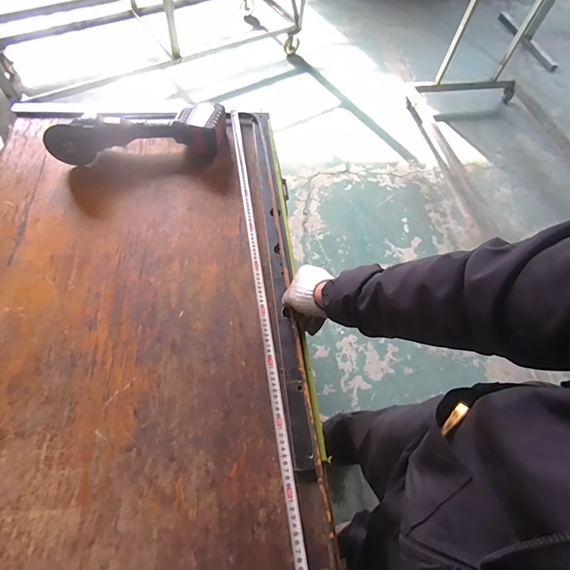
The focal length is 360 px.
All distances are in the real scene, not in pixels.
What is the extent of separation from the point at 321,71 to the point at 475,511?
2.74 meters

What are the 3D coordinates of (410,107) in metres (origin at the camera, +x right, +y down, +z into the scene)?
(0.789, -1.117, 2.241)

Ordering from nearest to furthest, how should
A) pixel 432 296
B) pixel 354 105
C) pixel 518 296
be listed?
1. pixel 518 296
2. pixel 432 296
3. pixel 354 105

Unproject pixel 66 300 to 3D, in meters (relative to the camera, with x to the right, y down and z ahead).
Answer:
(-0.413, 0.029, 0.675)

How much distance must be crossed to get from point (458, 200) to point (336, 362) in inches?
46.85

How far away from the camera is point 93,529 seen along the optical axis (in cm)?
50.1

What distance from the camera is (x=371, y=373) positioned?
4.712ft

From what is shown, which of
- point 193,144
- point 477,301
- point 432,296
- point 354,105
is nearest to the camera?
point 477,301

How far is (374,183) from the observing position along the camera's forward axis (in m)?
1.97

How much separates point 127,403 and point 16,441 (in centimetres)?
16.3

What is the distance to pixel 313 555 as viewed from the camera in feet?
1.65

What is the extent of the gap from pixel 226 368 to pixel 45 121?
2.626ft

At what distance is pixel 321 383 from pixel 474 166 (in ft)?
5.32

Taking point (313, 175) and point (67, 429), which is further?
point (313, 175)

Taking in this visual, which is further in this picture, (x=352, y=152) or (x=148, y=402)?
(x=352, y=152)

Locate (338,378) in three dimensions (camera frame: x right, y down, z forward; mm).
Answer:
(214, 374, 1419)

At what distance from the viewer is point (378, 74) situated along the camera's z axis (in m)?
2.47

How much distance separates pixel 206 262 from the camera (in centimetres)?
73.8

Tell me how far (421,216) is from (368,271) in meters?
1.51

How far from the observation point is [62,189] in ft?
2.66

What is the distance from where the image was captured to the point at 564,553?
0.569ft

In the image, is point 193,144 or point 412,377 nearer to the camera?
point 193,144

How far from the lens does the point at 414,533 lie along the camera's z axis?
33.1 cm
